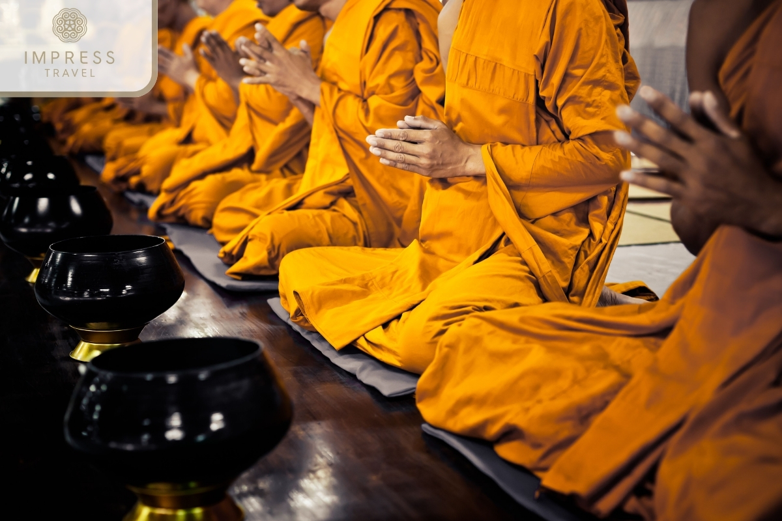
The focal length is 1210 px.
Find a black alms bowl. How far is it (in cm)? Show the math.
Location: (109, 281)
Endpoints: (35, 286), (184, 275)
Size in the image = sqrt((184 - 35)**2 + (286 - 275)**2) = 149 px
Real size ~ 21.3 cm
Depth = focal length * real size / size in the image = 1210 * 21.3 / 149 = 173.0 cm
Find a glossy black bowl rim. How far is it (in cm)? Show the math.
Location: (182, 371)
Endpoints: (86, 368), (262, 349)
Size in the image = sqrt((262 - 86)**2 + (368 - 349)**2) = 177 px
Real size ~ 19.5 cm
Depth = focal length * real size / size in the image = 1210 * 19.5 / 177 = 133.3 cm
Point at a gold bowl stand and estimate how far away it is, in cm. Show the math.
Location: (102, 341)
Endpoints: (70, 352), (145, 326)
Size in the image = sqrt((145 - 70)**2 + (352 - 326)**2) = 79 px
Real size ~ 11.9 cm
Depth = focal length * real size / size in the image = 1210 * 11.9 / 79 = 182.3 cm
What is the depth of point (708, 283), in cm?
147.4
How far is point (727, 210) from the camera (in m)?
1.439
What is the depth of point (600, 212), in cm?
184.8
